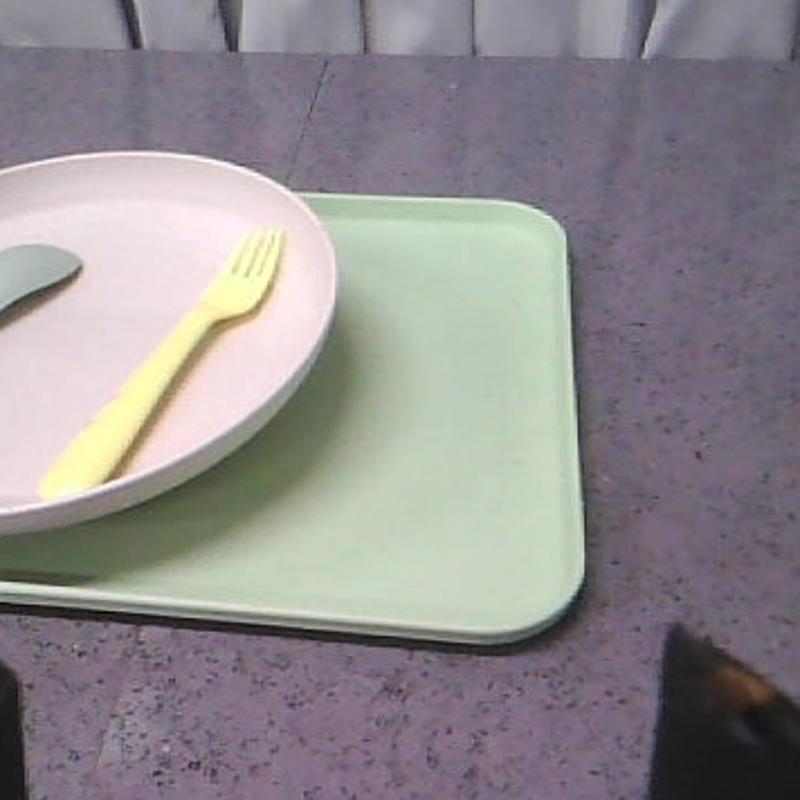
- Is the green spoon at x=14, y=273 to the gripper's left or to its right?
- left
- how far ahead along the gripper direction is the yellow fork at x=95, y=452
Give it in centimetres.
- 28.5 centimetres
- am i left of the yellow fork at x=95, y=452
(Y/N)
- N
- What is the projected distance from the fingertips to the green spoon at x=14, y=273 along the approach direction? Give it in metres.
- 0.387 metres
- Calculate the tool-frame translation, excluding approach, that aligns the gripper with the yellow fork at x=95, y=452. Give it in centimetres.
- 8.5 centimetres left, then 7.9 centimetres down
